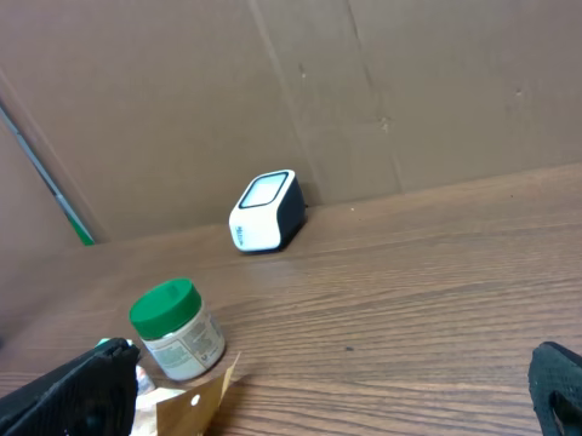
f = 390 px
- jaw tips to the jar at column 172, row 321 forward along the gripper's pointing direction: 22.0 centimetres
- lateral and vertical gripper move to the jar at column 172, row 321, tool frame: 16.1 centimetres to the left, 17.1 centimetres down
